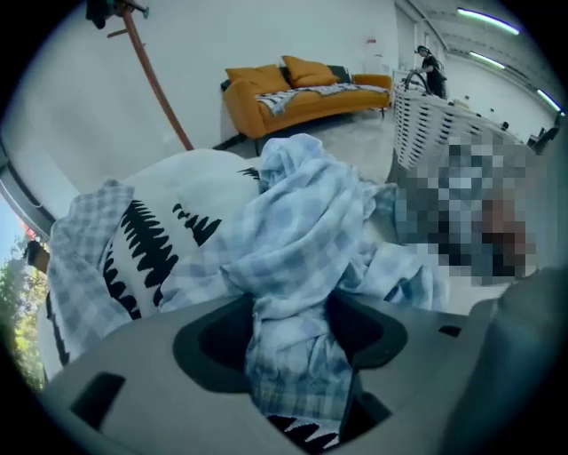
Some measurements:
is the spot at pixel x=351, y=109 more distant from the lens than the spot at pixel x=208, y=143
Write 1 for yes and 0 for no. 0
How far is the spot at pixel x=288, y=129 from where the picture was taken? The distance between the lens and the spot at pixel x=288, y=129 is 118.1 cm.
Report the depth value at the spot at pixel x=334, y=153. Looking through the camera, the spot at pixel x=334, y=153 is about 78.4 cm away.
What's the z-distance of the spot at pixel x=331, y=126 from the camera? In this image, the depth of the spot at pixel x=331, y=126 is roughly 107.3 cm.
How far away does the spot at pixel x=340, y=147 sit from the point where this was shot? The camera sees the spot at pixel x=340, y=147 at a depth of 81.5 cm.
